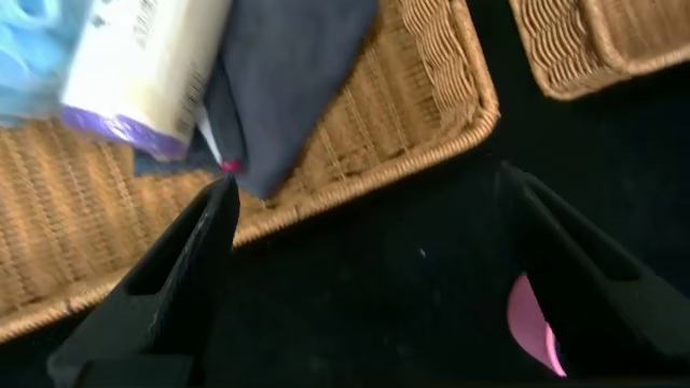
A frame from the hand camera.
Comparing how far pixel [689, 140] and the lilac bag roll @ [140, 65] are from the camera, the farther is pixel [689, 140].
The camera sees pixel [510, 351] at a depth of 0.276 m.
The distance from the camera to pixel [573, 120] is 0.286 m.
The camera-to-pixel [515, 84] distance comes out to 0.279 m.
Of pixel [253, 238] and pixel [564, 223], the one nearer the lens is pixel [564, 223].
